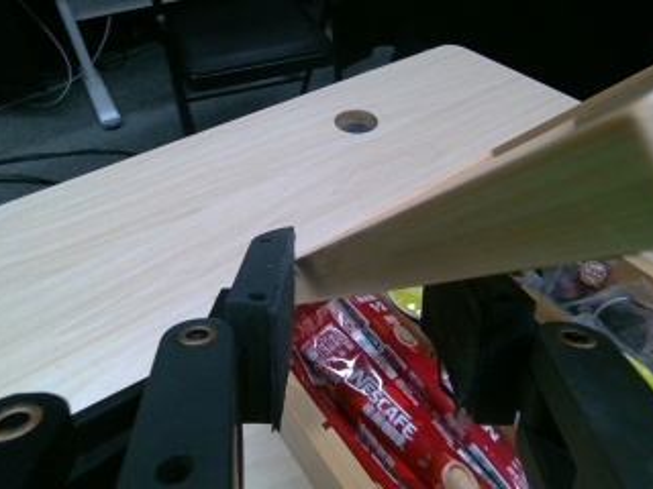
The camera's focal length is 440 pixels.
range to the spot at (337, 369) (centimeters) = 22
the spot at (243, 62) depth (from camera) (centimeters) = 108
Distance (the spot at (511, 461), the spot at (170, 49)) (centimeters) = 111
